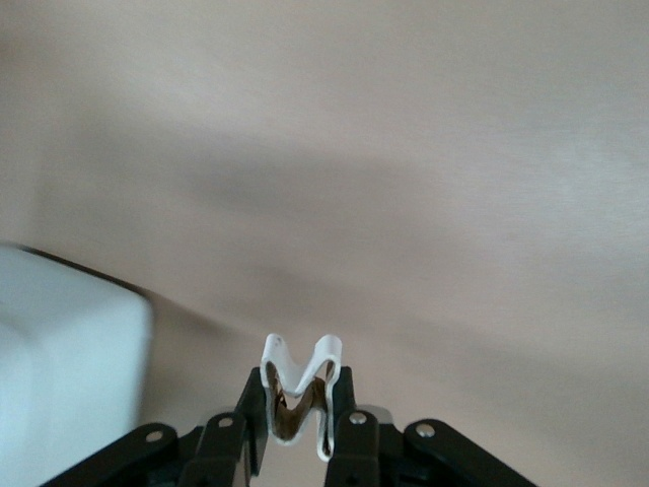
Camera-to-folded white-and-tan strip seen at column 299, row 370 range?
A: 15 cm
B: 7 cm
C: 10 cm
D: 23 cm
A
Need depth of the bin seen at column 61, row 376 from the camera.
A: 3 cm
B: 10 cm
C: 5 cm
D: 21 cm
D
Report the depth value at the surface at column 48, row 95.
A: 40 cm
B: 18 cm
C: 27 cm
C
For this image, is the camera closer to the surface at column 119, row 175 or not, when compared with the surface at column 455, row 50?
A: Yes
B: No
B
